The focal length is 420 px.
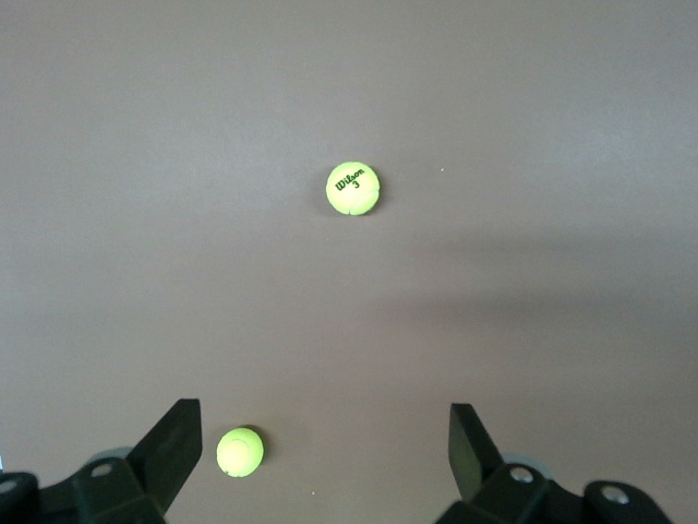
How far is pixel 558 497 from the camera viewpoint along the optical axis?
10.5 cm

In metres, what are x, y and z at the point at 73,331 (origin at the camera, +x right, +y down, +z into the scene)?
(-0.432, 0.100, 0.649)

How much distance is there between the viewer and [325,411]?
2.103 feet

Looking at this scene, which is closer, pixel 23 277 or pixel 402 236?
pixel 402 236

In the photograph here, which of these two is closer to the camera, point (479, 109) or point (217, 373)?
point (479, 109)

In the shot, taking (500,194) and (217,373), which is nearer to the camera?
(500,194)

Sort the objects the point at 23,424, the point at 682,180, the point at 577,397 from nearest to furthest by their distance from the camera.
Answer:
the point at 682,180 → the point at 577,397 → the point at 23,424

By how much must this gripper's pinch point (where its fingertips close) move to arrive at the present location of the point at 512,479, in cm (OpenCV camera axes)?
(5.1, -0.8, -5.8)

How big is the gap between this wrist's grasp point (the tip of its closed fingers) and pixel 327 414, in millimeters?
505

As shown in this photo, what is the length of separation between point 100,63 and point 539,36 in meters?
0.59

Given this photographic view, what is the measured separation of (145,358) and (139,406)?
0.270 ft

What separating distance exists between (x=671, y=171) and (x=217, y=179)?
61.4 centimetres

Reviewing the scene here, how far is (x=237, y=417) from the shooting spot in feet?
2.14

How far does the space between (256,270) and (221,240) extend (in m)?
0.07

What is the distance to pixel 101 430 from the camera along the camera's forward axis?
673 mm

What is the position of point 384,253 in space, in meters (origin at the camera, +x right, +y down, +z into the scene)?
(0.045, -0.018, 0.597)

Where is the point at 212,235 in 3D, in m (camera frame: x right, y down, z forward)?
(-0.203, -0.045, 0.610)

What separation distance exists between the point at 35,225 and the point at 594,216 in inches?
31.68

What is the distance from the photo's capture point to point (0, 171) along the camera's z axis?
2.021 feet

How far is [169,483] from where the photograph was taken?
12.9 cm

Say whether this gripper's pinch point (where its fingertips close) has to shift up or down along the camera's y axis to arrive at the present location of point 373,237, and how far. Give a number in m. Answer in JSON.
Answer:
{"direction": "up", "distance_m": 0.103}

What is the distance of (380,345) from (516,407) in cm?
22.1

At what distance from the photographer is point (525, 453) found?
24.79 inches

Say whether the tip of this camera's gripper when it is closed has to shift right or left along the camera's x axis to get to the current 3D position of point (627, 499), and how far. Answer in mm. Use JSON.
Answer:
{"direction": "right", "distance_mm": 74}

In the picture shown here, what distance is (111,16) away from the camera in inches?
22.48

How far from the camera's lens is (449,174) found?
574 mm

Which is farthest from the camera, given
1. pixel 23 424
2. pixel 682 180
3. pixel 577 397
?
pixel 23 424
